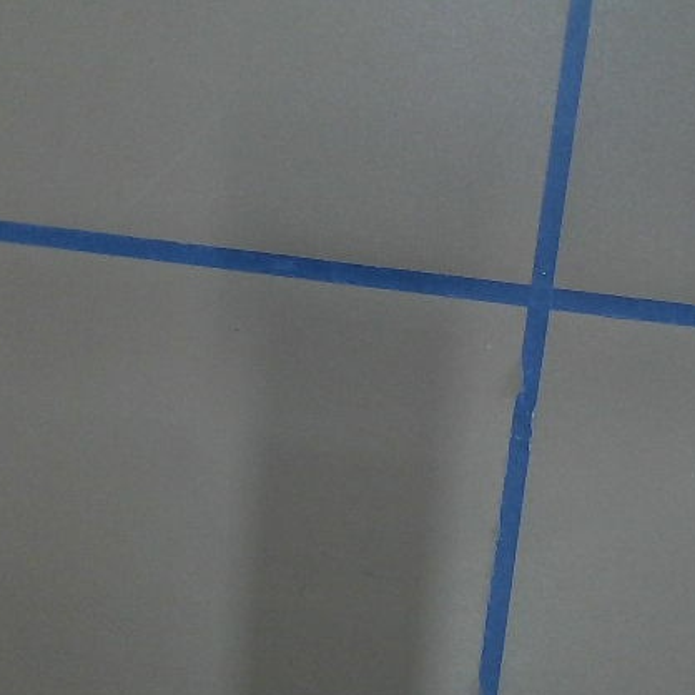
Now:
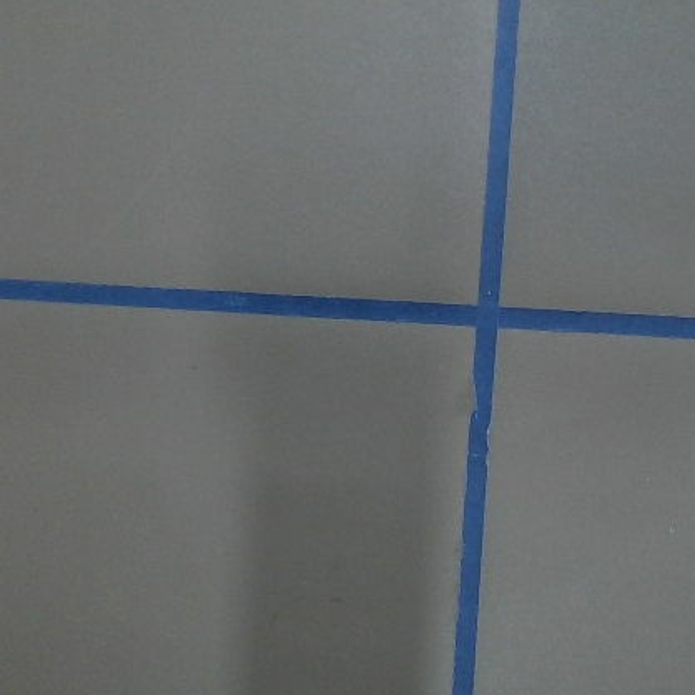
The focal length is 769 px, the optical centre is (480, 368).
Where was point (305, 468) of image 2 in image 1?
[343, 439]
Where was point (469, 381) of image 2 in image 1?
[517, 362]
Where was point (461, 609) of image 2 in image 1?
[493, 591]
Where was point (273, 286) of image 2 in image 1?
[321, 252]
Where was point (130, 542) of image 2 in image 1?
[161, 503]
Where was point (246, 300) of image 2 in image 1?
[293, 264]
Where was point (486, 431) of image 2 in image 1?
[531, 414]
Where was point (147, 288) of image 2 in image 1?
[191, 245]
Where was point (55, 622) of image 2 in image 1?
[81, 578]
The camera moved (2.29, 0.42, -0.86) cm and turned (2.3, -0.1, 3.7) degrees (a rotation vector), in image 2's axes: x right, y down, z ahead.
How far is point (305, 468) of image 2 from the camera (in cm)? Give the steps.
In image 1: (343, 439)
Lens distortion: small
Without the rotation = (343, 439) rotated by (-2.3, 0.1, -3.7) degrees = (350, 479)
Parallax in x = 350 - 305 = 45 px
Pixels from centre = 350 - 480 = -130 px
Depth = (focal length · move right - pixels from centre · move ahead) / parallax = (769 · 2.29 - (-130) · (-0.86)) / 45 = (1761.01 - 111.8) / 45 = 1649.21 / 45 = 36.6 cm
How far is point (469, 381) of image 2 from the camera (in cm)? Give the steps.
In image 1: (517, 362)
Lens distortion: small
Without the rotation = (517, 362) rotated by (-2.3, 0.1, -3.7) degrees = (519, 390)
Parallax in x = 519 - 469 = 50 px
Pixels from centre = 519 - 480 = 39 px
Depth = (focal length · move right - pixels from centre · move ahead) / parallax = (769 · 2.29 - 39 · (-0.86)) / 50 = (1761.01 - (-33.54)) / 50 = 1794.55 / 50 = 35.9 cm
